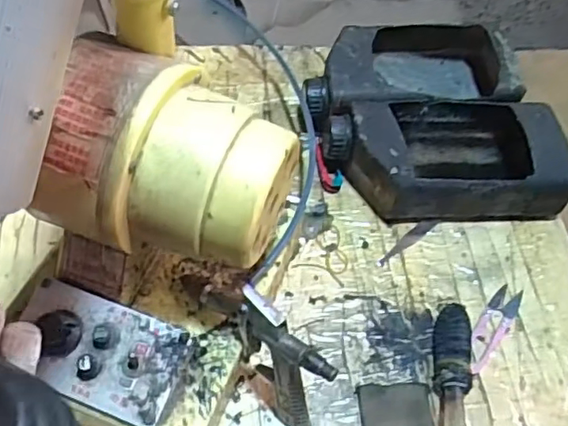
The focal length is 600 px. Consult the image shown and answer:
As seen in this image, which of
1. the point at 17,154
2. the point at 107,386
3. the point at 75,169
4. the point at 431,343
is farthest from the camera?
the point at 431,343

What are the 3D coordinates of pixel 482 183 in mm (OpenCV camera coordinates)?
(178, -27, 536)

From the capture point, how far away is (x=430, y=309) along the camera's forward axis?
1.693ft

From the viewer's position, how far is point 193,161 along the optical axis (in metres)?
0.33

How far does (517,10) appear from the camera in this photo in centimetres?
157.6

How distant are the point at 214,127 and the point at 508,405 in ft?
1.06

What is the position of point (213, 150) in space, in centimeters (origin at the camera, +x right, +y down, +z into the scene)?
(-3.9, -3.4, 33.1)

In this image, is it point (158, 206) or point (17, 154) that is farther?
point (158, 206)

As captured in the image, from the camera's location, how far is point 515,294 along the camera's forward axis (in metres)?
0.53

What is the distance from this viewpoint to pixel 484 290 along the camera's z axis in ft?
1.74

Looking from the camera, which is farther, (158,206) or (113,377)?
(113,377)

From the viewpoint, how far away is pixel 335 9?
1496mm

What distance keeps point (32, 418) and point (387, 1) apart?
59.67 inches

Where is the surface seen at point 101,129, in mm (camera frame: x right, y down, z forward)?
(-98, -45, 322)

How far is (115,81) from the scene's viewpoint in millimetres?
329

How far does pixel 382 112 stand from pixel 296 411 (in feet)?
0.95

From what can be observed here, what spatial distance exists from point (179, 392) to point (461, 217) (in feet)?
1.02

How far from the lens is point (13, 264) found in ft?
1.66

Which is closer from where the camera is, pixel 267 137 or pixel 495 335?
pixel 267 137

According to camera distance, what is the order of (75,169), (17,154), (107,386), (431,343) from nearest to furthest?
(17,154), (75,169), (107,386), (431,343)

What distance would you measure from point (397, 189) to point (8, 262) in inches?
13.38

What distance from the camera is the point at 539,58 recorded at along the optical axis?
1527 millimetres

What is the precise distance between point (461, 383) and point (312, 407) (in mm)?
115
